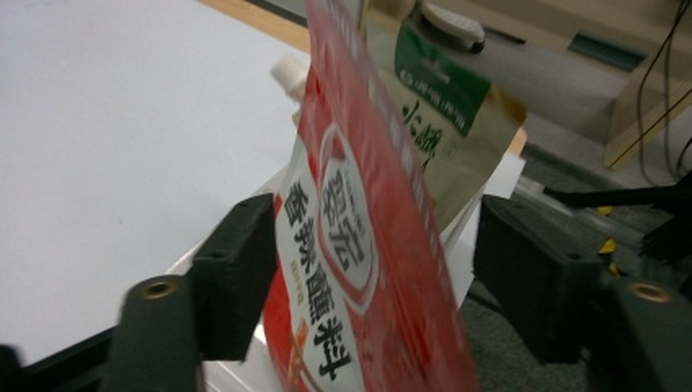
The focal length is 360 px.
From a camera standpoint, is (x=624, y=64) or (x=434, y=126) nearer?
(x=434, y=126)

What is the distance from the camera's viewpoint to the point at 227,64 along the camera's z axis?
46.4 cm

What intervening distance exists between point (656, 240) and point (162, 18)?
1.411m

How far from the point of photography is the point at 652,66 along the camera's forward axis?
3.540 feet

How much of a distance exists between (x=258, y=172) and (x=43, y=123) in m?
0.230

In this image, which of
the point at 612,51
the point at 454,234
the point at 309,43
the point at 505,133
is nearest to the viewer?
the point at 505,133

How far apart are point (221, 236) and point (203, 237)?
0.245 metres

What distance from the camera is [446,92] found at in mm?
230

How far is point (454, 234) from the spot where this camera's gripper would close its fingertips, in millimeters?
228

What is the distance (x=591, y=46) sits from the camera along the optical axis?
3.805 feet

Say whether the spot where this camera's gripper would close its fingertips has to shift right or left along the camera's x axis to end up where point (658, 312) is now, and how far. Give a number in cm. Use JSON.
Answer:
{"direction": "right", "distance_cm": 4.2}

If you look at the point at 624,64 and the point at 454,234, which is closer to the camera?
the point at 454,234

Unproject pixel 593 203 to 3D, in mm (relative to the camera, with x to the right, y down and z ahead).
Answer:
(808, 22, 1140)

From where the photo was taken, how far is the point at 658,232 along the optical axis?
1.086 m

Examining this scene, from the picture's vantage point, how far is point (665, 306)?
59 mm

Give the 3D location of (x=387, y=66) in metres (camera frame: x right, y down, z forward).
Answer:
(0.032, -0.097, 0.264)

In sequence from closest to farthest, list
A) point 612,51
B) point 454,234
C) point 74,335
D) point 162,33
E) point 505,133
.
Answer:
point 505,133, point 74,335, point 454,234, point 162,33, point 612,51

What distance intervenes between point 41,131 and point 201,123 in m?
0.153

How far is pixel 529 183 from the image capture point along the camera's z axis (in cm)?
125.2

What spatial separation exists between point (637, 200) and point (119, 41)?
1328mm

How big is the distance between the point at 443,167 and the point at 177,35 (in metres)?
0.435

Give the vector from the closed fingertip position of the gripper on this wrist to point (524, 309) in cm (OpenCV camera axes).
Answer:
(3.1, 1.7, -3.5)

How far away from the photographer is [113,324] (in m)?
0.252

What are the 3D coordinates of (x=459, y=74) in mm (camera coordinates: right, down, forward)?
(69, -73, 210)

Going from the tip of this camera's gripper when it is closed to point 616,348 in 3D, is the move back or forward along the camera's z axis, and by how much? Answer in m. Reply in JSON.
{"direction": "back", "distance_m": 0.054}

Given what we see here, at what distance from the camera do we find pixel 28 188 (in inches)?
12.27

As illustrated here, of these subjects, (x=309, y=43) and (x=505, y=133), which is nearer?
(x=505, y=133)
